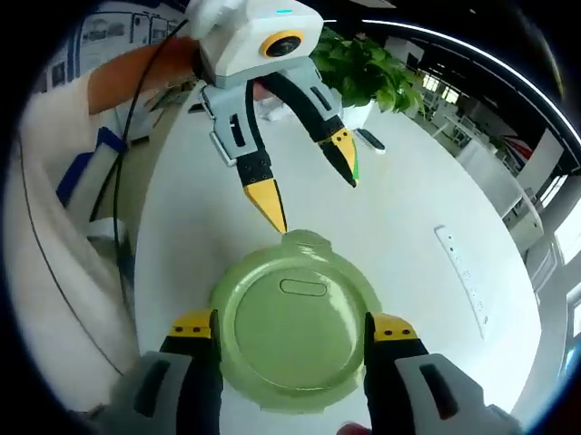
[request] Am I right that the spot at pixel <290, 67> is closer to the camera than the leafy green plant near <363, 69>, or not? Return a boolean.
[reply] true
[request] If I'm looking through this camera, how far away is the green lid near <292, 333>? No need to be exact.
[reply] The camera is 15cm from the green lid near <292, 333>.
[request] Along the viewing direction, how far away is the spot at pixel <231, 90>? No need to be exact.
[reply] Roughly 11cm.
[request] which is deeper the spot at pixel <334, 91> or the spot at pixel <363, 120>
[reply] That's the spot at pixel <363, 120>.
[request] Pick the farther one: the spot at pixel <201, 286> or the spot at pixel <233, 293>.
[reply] Probably the spot at pixel <201, 286>.
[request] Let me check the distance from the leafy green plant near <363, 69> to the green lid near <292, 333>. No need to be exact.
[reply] Close to 54cm.
